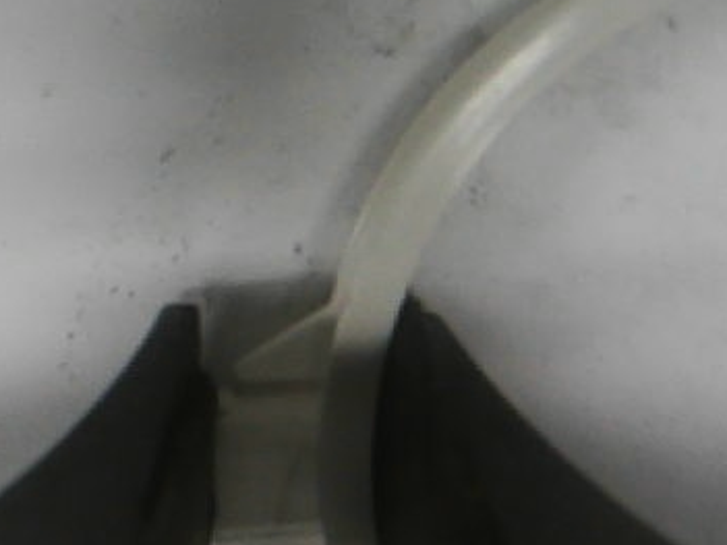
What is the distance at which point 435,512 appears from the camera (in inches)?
3.94

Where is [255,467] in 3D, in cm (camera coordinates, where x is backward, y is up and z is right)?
(-12.7, -2.4, -1.3)

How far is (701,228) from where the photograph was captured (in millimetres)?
134

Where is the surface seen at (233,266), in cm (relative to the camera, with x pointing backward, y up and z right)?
(-13.0, 0.1, -1.7)

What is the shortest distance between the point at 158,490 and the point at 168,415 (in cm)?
1.2

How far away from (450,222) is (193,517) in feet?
0.16

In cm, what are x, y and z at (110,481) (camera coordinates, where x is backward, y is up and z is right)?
(-8.5, -1.7, -2.1)

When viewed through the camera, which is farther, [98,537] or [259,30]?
[259,30]

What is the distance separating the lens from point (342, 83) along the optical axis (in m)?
0.13

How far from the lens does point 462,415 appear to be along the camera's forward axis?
100 millimetres

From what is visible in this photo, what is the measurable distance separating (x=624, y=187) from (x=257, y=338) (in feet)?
0.17

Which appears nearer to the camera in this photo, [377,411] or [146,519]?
[146,519]

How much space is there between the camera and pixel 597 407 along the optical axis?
0.14 metres

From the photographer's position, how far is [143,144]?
126 millimetres

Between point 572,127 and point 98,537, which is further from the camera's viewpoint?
point 572,127

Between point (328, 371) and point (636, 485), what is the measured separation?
4.5 centimetres

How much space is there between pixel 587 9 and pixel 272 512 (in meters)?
0.07

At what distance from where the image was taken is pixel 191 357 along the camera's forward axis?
0.365 ft

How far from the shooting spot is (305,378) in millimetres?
126

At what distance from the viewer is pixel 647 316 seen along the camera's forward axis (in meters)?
0.14
